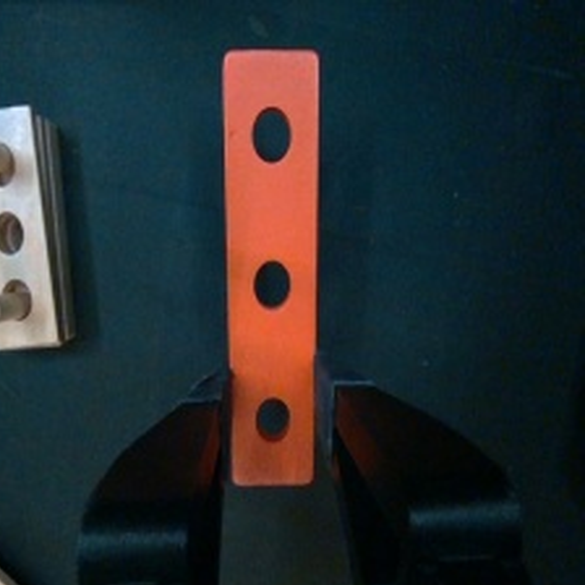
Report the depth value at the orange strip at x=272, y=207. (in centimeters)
~12.5 centimeters
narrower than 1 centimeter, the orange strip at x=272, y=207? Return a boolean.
false
